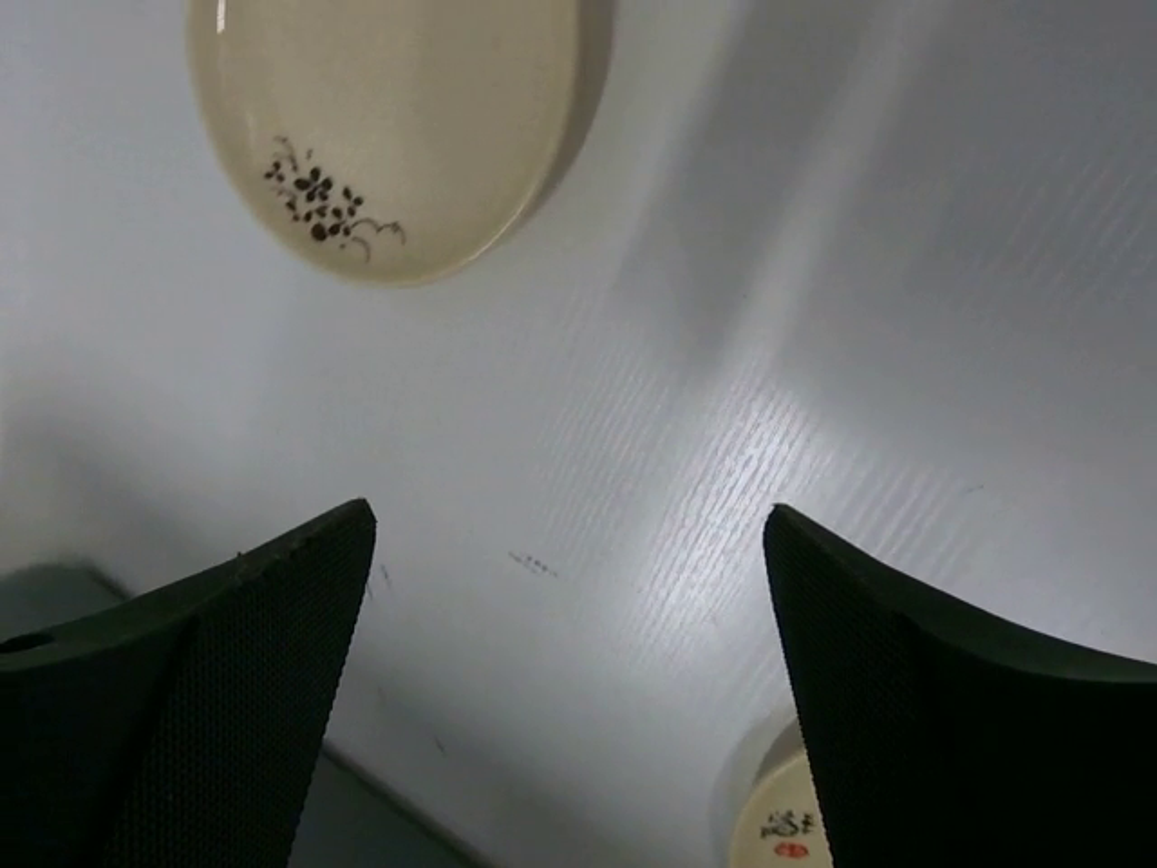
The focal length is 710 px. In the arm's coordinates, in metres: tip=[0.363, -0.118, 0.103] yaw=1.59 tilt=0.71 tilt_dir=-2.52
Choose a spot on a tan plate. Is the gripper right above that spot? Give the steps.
Tan plate: pixel (387, 131)
Spot straight below the gripper: (698, 415)
Offset right in the image ~ -0.113 m
Offset up in the image ~ 0.088 m
Image right, in the arm's axes = (cos(yaw), sin(yaw)) = (cos(1.59), sin(1.59)) = (-0.019, 1.000)
Image up, in the arm's axes = (-sin(yaw), cos(yaw)) = (-1.000, -0.019)
Move = offset right * image right + offset up * image up = -0.113 * (-0.019, 1.000) + 0.088 * (-1.000, -0.019) = (-0.086, -0.115) m
New position = tip + move = (0.363, -0.118) + (-0.086, -0.115) = (0.277, -0.233) m
Distance to move = sqrt((-0.086)**2 + (-0.115)**2) = 0.144 m
Lined up (within 0.02 m)? 0.144 >= 0.02, so no
